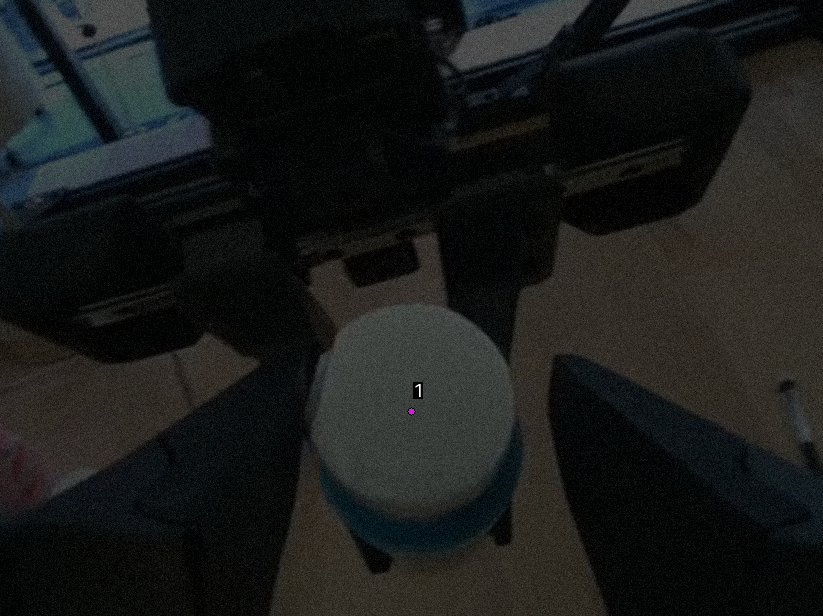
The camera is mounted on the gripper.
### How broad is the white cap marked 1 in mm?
About 25 mm.

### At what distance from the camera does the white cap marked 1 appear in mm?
About 88 mm.

